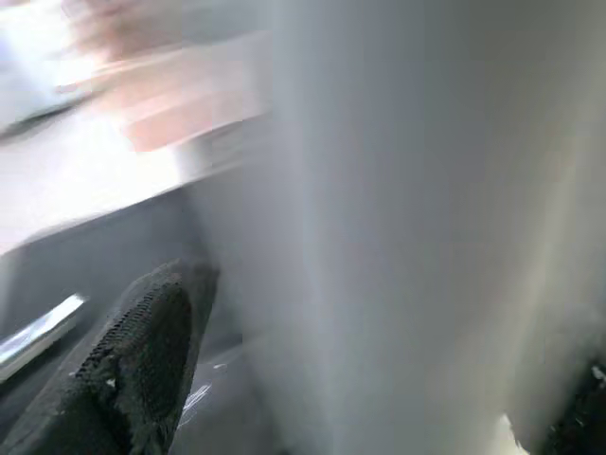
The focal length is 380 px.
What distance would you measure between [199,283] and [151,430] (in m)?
0.03

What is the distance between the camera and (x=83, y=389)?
58mm

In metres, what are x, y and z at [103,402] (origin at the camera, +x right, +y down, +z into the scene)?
(-0.032, 0.028, 0.060)

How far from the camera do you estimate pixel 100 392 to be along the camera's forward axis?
6.0 centimetres

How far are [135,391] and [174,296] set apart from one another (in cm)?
1.9

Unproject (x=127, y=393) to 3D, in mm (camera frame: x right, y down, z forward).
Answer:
(-30, 28, 63)

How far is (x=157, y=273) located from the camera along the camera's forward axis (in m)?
0.08

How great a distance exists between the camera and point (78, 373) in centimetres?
6.0

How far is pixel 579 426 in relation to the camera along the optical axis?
0.07 meters

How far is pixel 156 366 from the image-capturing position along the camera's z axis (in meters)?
0.07

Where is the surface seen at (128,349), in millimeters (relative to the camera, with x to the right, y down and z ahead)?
(-30, 21, 64)

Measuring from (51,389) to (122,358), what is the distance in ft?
0.03

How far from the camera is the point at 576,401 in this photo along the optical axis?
0.08 meters

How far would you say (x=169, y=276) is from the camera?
80 millimetres

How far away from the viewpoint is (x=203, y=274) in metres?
0.09

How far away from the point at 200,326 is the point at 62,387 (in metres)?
0.03
